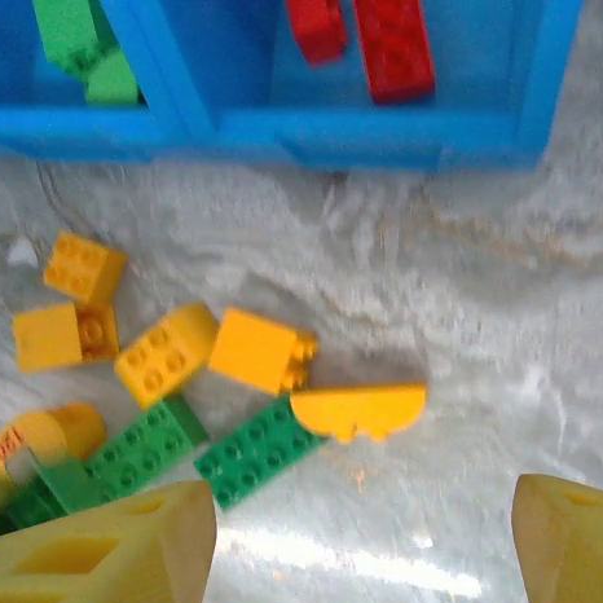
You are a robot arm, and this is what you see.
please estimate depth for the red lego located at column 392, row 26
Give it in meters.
Approx. 0.242 meters
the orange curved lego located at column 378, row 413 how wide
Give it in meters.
Approx. 0.021 meters
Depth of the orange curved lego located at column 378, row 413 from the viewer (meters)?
Approx. 0.229 meters
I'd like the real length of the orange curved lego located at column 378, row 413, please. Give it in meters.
Approx. 0.058 meters
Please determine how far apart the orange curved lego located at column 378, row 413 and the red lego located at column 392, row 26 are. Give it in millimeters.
Approx. 184 millimeters
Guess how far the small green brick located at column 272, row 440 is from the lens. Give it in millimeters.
Approx. 250 millimeters
